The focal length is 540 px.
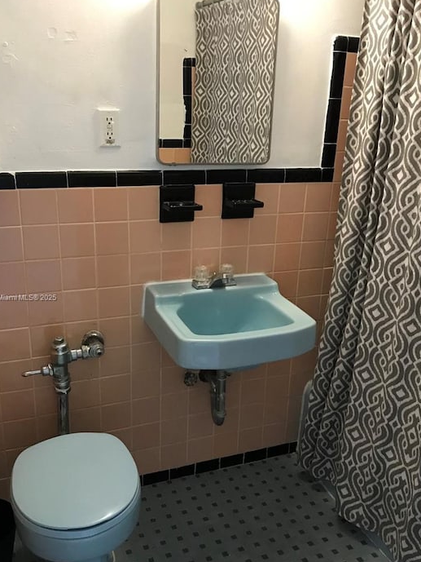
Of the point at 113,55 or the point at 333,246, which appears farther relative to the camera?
the point at 333,246

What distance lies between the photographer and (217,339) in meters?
1.52

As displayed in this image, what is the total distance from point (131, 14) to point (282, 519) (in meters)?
1.75

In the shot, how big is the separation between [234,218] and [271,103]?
1.31 ft

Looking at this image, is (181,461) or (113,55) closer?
(113,55)

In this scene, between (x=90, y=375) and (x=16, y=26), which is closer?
(x=16, y=26)

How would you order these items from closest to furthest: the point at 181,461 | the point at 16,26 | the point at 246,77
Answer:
the point at 16,26
the point at 246,77
the point at 181,461

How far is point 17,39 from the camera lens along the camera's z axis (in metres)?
1.50

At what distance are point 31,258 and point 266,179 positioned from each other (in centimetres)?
83

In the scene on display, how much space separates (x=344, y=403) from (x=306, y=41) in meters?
1.26

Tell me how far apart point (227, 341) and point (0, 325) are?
72 centimetres

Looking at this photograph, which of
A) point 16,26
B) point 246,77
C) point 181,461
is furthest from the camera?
point 181,461

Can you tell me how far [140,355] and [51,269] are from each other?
1.45 feet

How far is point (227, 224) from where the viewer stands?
6.24 feet

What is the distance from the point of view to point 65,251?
5.59 ft

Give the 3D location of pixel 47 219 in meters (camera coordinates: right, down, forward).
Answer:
(-0.49, -0.18, 1.65)

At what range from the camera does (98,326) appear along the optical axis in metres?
1.83

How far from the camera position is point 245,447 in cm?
225

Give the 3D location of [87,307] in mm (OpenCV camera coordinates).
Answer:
(-405, 86, 1792)

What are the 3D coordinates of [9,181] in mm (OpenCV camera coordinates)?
(-583, -287, 1588)

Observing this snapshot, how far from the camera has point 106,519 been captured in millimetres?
1339

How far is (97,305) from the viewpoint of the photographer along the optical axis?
1.80 m

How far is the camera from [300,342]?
1.62 meters
